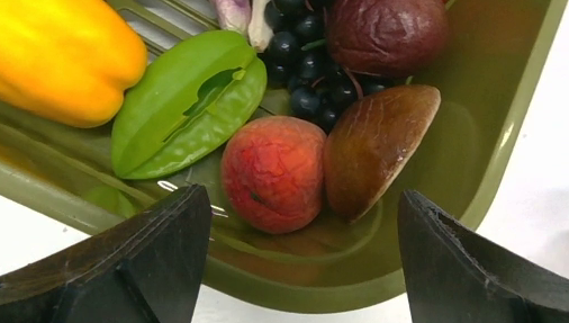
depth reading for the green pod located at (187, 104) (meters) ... 0.26
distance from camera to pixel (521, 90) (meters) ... 0.19
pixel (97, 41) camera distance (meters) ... 0.23
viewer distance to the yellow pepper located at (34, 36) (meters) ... 0.23
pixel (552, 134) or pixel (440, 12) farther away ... pixel (552, 134)
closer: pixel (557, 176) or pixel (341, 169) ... pixel (341, 169)
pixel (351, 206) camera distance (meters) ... 0.22
